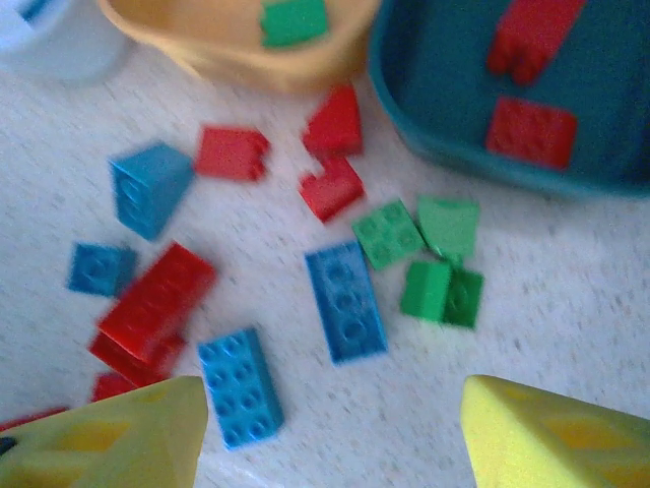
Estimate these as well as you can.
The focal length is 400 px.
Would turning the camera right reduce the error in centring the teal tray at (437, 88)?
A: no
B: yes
B: yes

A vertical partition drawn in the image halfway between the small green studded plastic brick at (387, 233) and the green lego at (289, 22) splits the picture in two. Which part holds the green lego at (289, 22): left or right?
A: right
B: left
B: left

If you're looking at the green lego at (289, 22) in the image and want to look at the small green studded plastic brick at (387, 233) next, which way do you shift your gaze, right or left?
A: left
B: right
B: right

